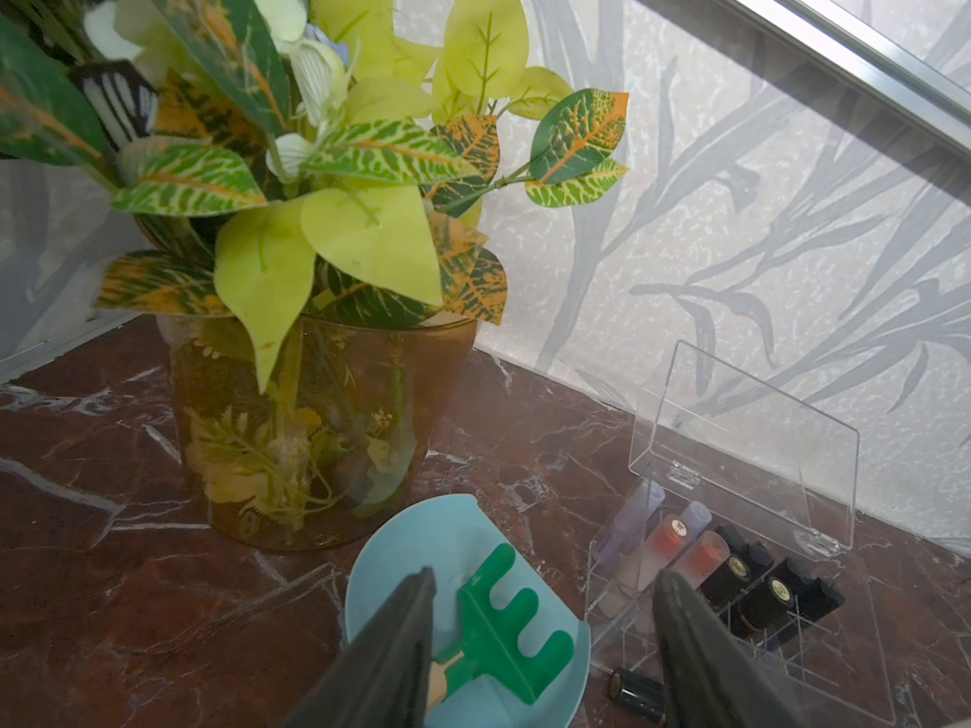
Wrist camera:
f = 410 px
Q: Packing a shelf left to right in the order shown in the photo, does the green rake at (x=503, y=617) go in before or after the pink lipsticks at (x=671, y=535)?
A: before
Q: With pixel columns counted from the left edge, is the centre column minus the pink lipsticks at (x=671, y=535)'s column positive or negative?
A: negative
